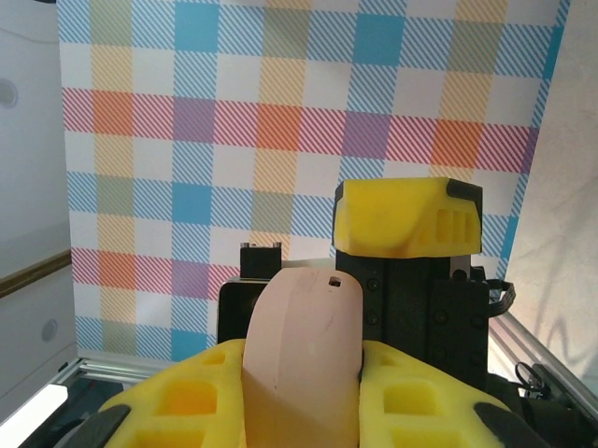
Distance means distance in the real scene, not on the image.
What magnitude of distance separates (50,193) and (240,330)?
2.495 metres

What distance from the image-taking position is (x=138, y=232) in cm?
82.1

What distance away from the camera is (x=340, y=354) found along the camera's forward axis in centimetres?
8.1

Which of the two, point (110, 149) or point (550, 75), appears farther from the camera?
point (110, 149)

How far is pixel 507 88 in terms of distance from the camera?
2.229ft

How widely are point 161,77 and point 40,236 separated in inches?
76.41

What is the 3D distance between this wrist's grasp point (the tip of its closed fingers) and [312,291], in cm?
1.9

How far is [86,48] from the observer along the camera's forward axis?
0.739m

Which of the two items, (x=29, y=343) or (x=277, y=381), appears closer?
(x=277, y=381)

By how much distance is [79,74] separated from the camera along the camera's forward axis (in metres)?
0.753

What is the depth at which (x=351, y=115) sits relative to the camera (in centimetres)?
71.7

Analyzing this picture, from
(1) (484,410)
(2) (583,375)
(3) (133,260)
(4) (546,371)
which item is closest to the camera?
(1) (484,410)

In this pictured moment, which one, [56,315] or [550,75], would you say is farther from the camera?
[56,315]

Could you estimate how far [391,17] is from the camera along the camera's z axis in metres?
0.672

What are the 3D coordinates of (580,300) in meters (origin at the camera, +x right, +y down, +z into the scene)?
(0.389, 0.102, 0.494)

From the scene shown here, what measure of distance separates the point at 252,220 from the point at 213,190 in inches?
4.11

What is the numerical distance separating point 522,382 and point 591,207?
28.8 centimetres

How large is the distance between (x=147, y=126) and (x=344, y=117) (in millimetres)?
408

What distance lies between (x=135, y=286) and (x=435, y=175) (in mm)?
705

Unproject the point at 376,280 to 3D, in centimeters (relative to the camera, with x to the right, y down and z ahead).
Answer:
(3.7, 2.5, 16.8)

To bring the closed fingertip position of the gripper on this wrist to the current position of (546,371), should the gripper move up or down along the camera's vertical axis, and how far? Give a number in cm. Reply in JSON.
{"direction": "down", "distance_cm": 18.3}

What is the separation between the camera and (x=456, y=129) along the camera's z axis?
0.704m

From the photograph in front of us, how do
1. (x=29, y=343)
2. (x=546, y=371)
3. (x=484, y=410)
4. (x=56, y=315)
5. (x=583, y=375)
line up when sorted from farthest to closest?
(x=56, y=315)
(x=29, y=343)
(x=546, y=371)
(x=583, y=375)
(x=484, y=410)

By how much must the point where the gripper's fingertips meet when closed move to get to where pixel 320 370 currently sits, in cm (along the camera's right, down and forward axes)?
(0.4, -0.4, -1.4)

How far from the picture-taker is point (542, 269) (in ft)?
1.923

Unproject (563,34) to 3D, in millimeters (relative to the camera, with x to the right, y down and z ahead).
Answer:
(441, -313, 596)

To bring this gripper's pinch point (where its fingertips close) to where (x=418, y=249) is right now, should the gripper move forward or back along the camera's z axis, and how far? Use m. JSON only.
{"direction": "forward", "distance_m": 0.019}
